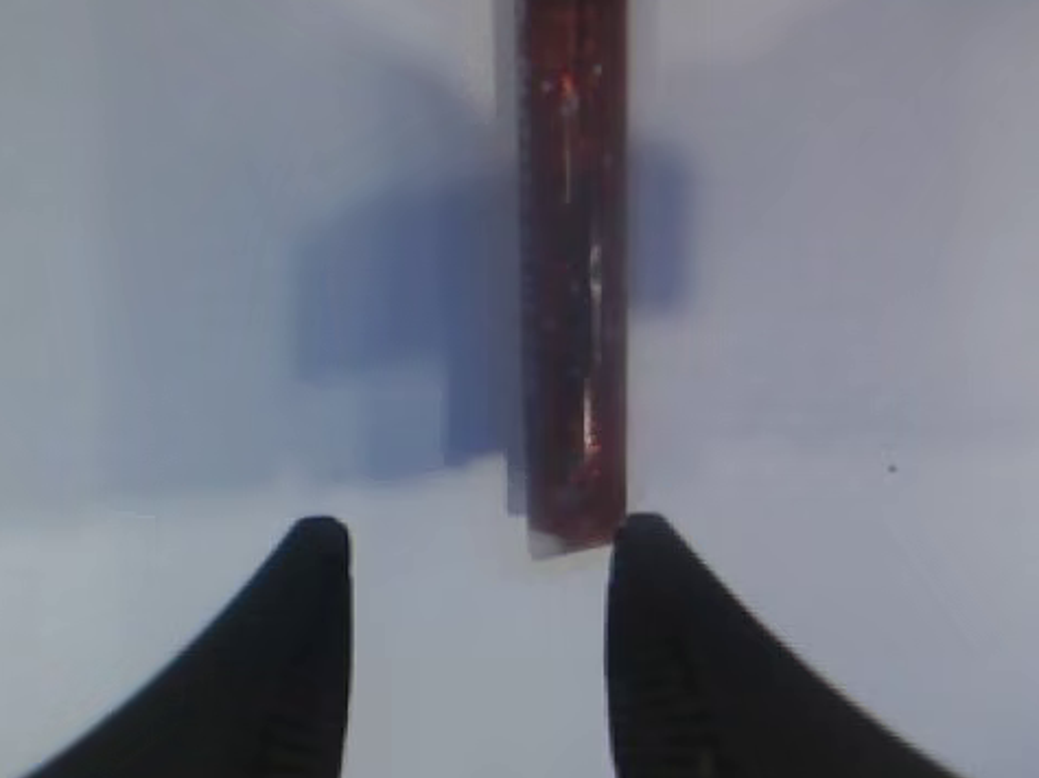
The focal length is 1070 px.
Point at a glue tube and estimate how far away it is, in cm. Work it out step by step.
Pixel: (571, 213)
Edge pixels: (519, 185), (626, 185)
Apparent size = 626 - 519 = 107 px
Real size: about 1.4 cm
Depth = focal length * real size / apparent size = 1070 * 1.4 / 107 = 14.0 cm
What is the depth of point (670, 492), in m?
0.157
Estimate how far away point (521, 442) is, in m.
0.152
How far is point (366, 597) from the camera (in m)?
0.154
